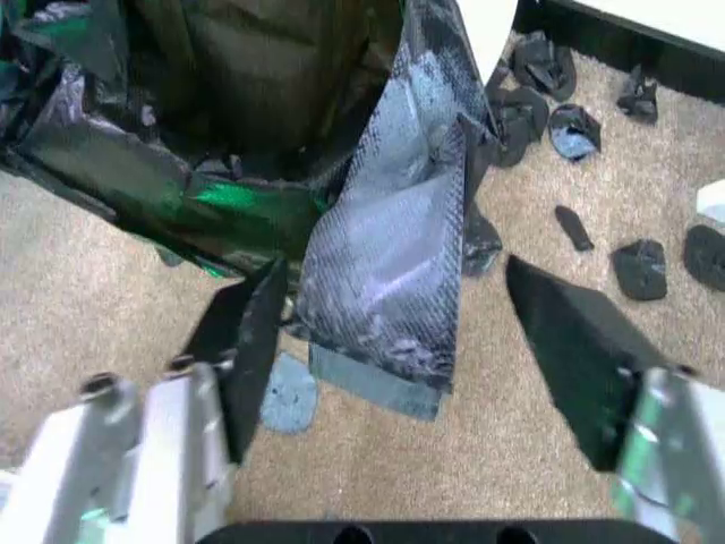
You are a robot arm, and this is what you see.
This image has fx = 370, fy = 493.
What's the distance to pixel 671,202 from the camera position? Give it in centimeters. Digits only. 45
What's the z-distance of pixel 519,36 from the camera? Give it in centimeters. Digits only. 52
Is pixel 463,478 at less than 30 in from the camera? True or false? True.
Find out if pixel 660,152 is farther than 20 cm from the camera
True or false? True.
